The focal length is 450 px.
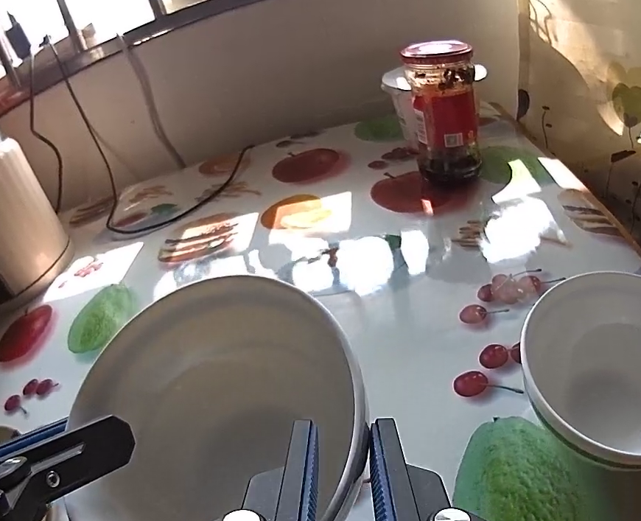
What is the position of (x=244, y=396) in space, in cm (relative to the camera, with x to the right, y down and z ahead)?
(-2.9, 5.0, 16.2)

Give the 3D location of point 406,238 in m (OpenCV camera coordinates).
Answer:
(0.072, -0.019, 0.379)

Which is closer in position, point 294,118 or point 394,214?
point 394,214

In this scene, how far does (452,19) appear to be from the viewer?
556mm

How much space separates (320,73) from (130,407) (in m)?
0.556

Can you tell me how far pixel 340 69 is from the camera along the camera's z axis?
60.3 cm

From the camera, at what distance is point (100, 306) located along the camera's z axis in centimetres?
41.2

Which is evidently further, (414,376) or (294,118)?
(294,118)

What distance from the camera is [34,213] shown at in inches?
18.29

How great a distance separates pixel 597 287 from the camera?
211 mm

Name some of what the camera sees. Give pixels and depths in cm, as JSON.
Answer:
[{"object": "smaller white ceramic bowl", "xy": [624, 365], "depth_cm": 20.5}, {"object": "big white bowl", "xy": [218, 387], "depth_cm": 16.5}]

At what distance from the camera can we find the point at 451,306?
305mm

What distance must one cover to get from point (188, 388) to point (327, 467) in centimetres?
6.9

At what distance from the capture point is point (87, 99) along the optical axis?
2.009 feet

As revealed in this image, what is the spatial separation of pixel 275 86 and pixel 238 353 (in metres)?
0.537

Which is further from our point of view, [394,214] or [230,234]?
[230,234]

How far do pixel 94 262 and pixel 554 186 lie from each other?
0.506 m

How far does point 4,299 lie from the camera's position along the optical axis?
1.485ft
